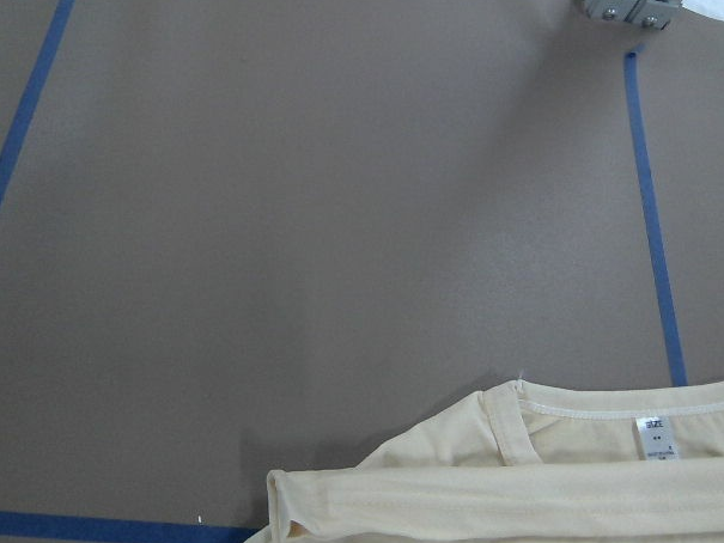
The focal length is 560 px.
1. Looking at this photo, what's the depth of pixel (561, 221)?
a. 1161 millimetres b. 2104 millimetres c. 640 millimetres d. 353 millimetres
d
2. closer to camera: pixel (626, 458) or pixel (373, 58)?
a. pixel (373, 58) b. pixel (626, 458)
b
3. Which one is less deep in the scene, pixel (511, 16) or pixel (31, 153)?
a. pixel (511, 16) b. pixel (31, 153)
b
